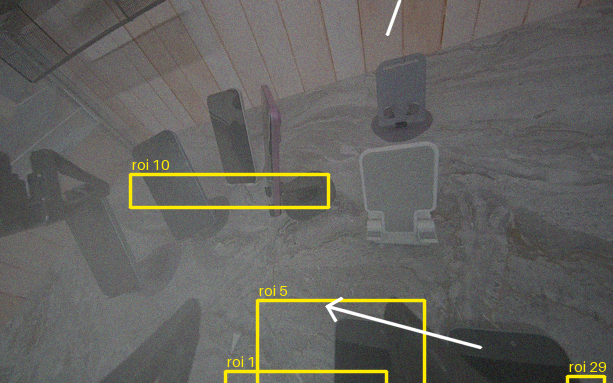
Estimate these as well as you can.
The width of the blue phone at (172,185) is 7.3 centimetres.
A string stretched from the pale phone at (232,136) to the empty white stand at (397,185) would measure 26.6 centimetres.
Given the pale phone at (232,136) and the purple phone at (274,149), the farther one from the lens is the pale phone.
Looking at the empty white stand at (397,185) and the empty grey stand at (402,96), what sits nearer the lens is the empty white stand.
